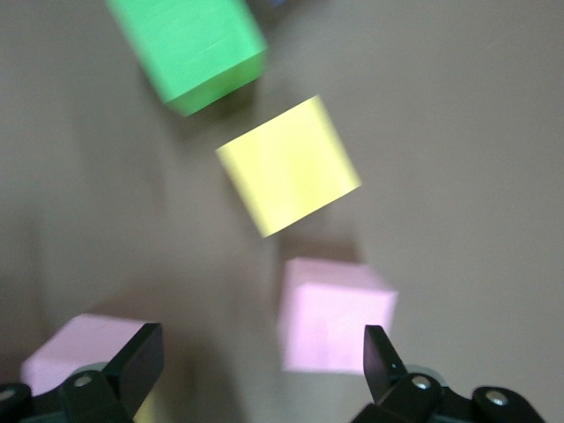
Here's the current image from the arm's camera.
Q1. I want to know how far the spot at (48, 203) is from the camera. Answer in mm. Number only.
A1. 250

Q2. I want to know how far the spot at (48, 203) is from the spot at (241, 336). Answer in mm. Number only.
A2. 179

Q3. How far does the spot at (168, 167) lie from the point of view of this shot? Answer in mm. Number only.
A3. 254

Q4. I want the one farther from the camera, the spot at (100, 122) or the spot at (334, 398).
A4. spot at (334, 398)

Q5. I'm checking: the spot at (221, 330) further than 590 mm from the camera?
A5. no

